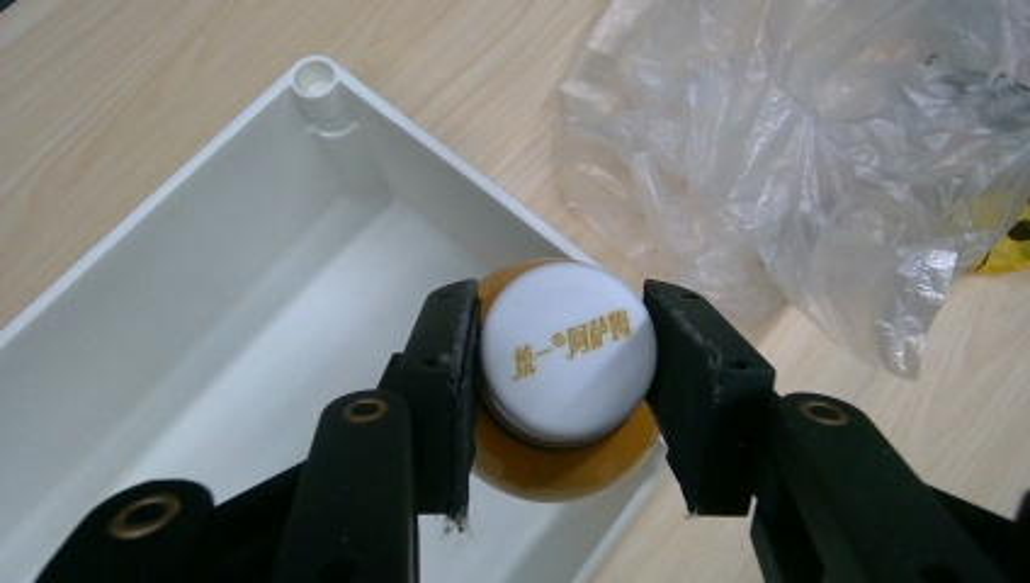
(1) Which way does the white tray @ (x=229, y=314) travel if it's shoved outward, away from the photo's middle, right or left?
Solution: left
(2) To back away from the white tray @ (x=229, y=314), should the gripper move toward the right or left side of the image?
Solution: right
